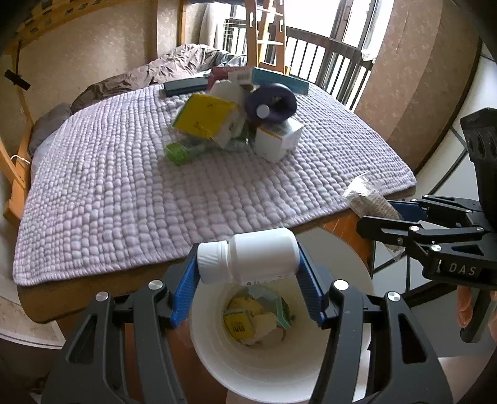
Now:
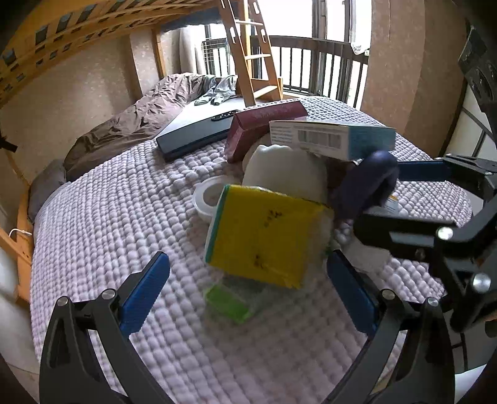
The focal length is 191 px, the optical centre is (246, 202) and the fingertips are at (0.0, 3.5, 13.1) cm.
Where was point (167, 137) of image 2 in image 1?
[172, 83]
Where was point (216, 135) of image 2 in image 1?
[205, 86]
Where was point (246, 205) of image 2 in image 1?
[198, 100]
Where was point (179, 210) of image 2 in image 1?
[166, 117]
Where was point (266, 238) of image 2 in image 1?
[203, 114]
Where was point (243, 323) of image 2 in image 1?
[180, 164]
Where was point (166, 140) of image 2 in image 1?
[170, 84]
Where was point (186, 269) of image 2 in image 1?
[160, 141]
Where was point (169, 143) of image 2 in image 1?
[172, 86]
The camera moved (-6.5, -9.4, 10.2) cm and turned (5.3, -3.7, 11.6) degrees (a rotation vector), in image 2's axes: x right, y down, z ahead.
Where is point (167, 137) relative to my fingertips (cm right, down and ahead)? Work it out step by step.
Same point in image 1: (172, 83)
Lens distortion: too large to triangulate
Depth ≈ 27.1 cm
Right of the camera ≈ -12.4 cm
Down from the camera ≈ -10.3 cm
From the fingertips = (right, down, depth) - fingertips = (-12.4, -10.3, 27.1) - (0.0, 3.5, 13.1) = (-12.4, -13.8, 14.0) cm
Between the fingers? no
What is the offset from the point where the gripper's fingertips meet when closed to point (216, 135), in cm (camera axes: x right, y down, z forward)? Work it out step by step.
Same point in image 1: (205, 86)
Lens distortion: too large to triangulate
Depth ≈ 26.5 cm
Right of the camera ≈ -4.3 cm
Down from the camera ≈ -9.8 cm
From the fingertips = (right, down, depth) - fingertips = (-4.3, -9.8, 26.5) - (0.0, 3.5, 13.1) = (-4.3, -13.3, 13.4) cm
Between the fingers? no
